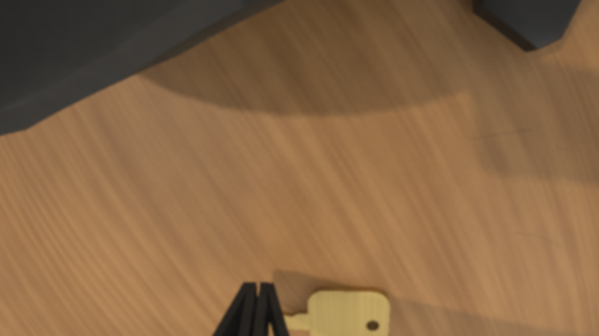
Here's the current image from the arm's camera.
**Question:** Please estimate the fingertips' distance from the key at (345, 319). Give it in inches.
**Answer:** 1.0 in

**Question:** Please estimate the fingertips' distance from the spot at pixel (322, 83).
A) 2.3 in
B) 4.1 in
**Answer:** A

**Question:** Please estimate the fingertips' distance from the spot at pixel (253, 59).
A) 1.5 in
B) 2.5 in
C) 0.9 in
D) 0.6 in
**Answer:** B

